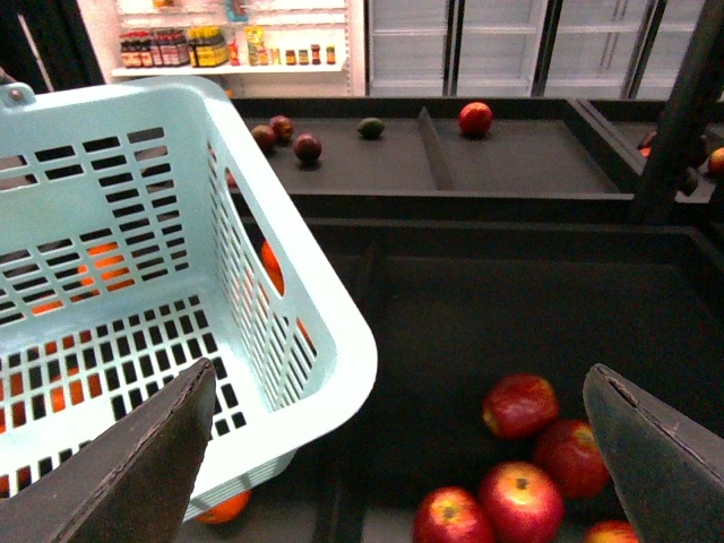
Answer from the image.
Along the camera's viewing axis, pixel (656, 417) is 3 inches out.
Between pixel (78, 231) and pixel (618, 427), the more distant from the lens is pixel (78, 231).
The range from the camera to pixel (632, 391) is 3 inches.
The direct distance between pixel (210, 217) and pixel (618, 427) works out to 14 inches.
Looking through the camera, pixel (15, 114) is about 11 inches away.
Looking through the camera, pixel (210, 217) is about 15 inches away.
